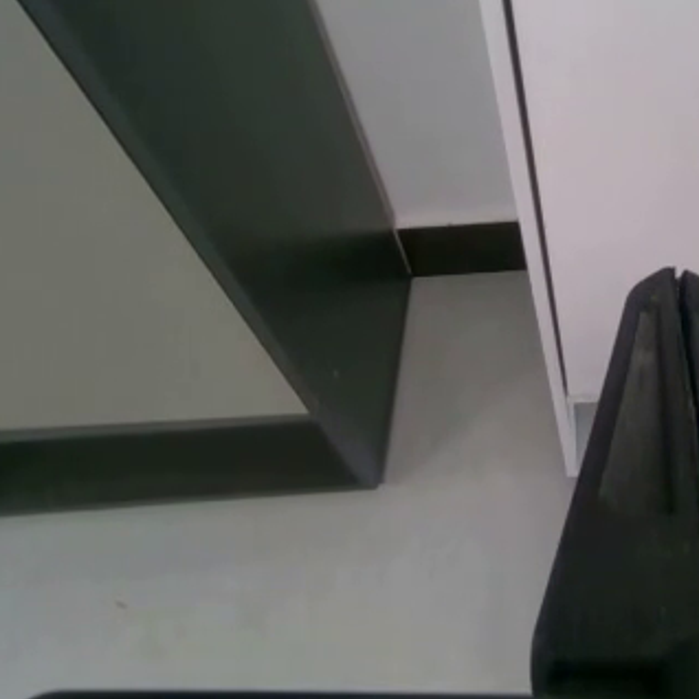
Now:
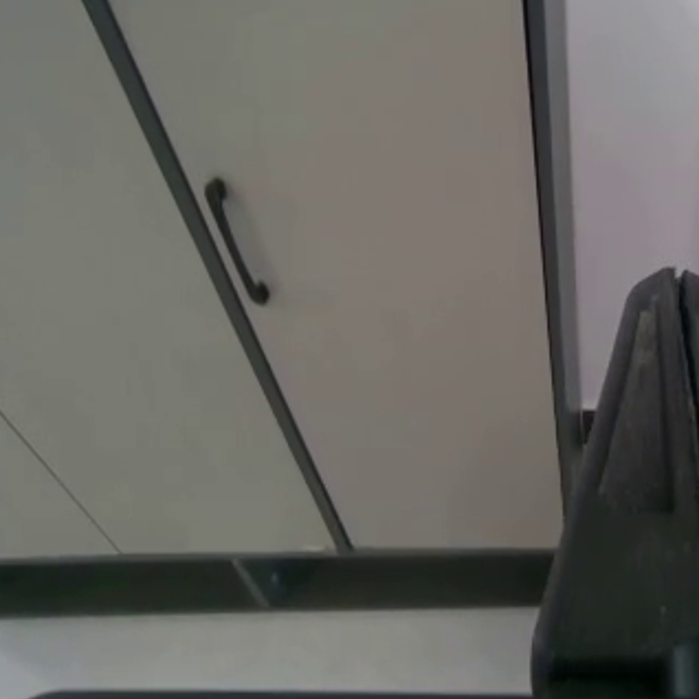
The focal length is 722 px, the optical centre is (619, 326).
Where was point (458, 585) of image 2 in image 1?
[206, 472]
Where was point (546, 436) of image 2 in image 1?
[170, 235]
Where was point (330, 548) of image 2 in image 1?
out of view
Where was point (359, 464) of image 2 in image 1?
out of view
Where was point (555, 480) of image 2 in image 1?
[233, 312]
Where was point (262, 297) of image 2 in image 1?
out of view
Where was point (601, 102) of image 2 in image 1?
out of view
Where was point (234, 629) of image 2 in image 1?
out of view
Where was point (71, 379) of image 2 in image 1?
out of view
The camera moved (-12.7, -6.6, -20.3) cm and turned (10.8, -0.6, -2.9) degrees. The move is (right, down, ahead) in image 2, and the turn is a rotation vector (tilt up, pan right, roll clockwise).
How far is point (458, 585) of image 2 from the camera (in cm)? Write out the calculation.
Match in image 1: (206, 472)
Lens distortion: small
With the camera's turn undone = (206, 472) rotated by (-10.8, 0.6, 2.9) degrees = (183, 597)
Disparity in x = 183 - 458 = -275 px
Pixels from centre = 183 - 619 = -436 px
Depth = (focal length * move right - pixels from centre * move ahead) / disparity = (722 * (-12.7) - (-436) * (-20.3)) / (-275) = (-9169.4 - 8850.8) / (-275) = -18020.2 / (-275) = 65.5 cm
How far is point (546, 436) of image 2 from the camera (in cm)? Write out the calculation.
Match in image 1: (170, 235)
Lens distortion: small
With the camera's turn undone = (170, 235) rotated by (-10.8, 0.6, 2.9) degrees = (186, 350)
Disparity in x = 186 - 546 = -360 px
Pixels from centre = 186 - 619 = -433 px
Depth = (focal length * move right - pixels from centre * move ahead) / disparity = (722 * (-12.7) - (-433) * (-20.3)) / (-360) = (-9169.4 - 8789.9) / (-360) = -17959.3 / (-360) = 49.9 cm
